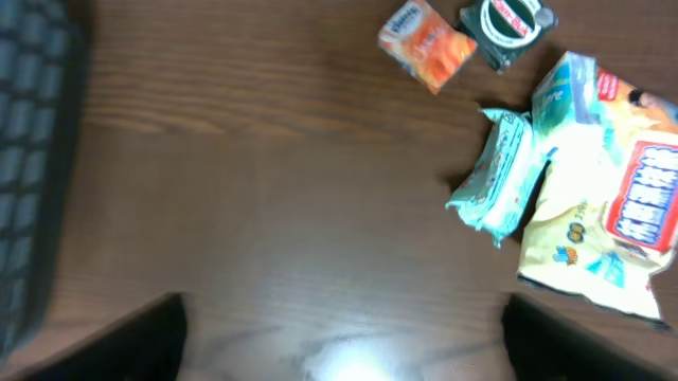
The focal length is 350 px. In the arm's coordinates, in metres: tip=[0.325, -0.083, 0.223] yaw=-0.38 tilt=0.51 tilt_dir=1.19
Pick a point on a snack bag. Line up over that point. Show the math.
Snack bag: at (431, 49)
Going straight down, the gripper lands at: (340, 239)
Offset right in the picture ≈ 0.078 m
Offset up in the picture ≈ 0.169 m
Picture right, in the arm's axes = (cos(yaw), sin(yaw)) = (cos(-0.38), sin(-0.38)) = (0.929, -0.371)
Picture up, in the arm's axes = (-sin(yaw), cos(yaw)) = (0.371, 0.929)
Move = offset right × picture right + offset up × picture up = 0.078 × (0.929, -0.371) + 0.169 × (0.371, 0.929) = (0.135, 0.128) m
Goal = tip + move = (0.325, -0.083) + (0.135, 0.128) = (0.460, 0.045) m
Distance to move = √(0.135² + 0.128²) = 0.186 m
Already lined up (within 0.02 m)? 0.186 ≥ 0.02, so no
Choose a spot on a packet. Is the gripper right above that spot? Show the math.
Packet: at (506, 24)
Going straight down, the gripper lands at: (340, 239)
Offset right in the picture ≈ 0.145 m
Offset up in the picture ≈ 0.194 m
Picture right, in the arm's axes = (cos(yaw), sin(yaw)) = (cos(-0.38), sin(-0.38)) = (0.929, -0.371)
Picture up, in the arm's axes = (-sin(yaw), cos(yaw)) = (0.371, 0.929)
Move = offset right × picture right + offset up × picture up = 0.145 × (0.929, -0.371) + 0.194 × (0.371, 0.929) = (0.207, 0.126) m
Goal = tip + move = (0.325, -0.083) + (0.207, 0.126) = (0.532, 0.043) m
Distance to move = √(0.207² + 0.126²) = 0.242 m
Lined up (within 0.02 m)? 0.242 ≥ 0.02, so no
